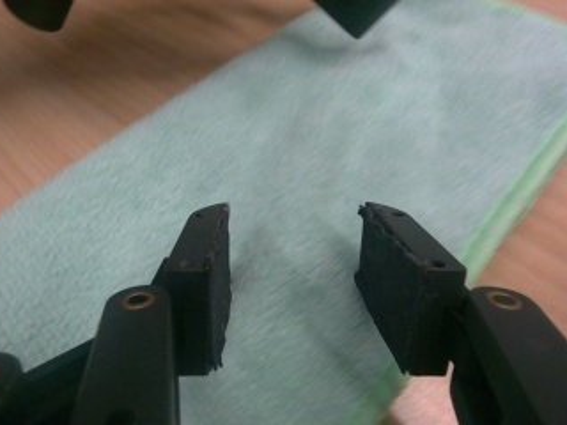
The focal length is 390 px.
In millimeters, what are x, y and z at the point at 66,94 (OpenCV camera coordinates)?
(-98, -53, 168)

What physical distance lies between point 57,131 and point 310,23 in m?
0.13

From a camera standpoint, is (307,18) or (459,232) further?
(307,18)

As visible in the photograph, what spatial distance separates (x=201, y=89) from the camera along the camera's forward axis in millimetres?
168

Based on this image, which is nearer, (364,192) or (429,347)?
(429,347)

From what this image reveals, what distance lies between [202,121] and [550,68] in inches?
5.97

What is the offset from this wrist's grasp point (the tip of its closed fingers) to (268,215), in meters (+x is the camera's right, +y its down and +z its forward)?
(-0.008, -0.005, 0.019)

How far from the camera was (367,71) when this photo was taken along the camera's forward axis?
0.17m

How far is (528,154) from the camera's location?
0.477 feet

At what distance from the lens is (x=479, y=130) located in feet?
0.50

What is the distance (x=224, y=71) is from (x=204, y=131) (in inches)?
1.51

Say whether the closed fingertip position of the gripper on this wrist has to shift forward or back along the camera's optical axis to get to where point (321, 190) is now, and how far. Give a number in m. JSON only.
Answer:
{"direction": "forward", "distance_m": 0.025}

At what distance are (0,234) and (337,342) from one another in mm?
118

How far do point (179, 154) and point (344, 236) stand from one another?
7.0 cm

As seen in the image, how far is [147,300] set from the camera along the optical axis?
2.63 inches

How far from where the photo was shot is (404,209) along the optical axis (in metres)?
0.13

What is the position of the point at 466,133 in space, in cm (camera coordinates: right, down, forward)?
(7.0, -3.0, 15.2)

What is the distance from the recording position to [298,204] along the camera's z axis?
0.13m

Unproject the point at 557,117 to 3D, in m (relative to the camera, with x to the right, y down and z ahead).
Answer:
(0.107, -0.037, 0.156)

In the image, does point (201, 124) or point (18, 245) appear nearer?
point (18, 245)

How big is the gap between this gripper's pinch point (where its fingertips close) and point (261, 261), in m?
0.02

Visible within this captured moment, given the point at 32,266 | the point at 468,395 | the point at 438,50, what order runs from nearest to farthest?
1. the point at 468,395
2. the point at 32,266
3. the point at 438,50

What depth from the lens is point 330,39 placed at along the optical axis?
0.611 ft

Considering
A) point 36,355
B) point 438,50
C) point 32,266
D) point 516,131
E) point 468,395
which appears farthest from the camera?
point 438,50

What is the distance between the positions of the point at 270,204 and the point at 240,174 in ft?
0.06

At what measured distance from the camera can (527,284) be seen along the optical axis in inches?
4.64

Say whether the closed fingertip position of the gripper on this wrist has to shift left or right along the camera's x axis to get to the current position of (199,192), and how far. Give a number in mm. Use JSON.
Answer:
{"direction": "left", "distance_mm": 33}
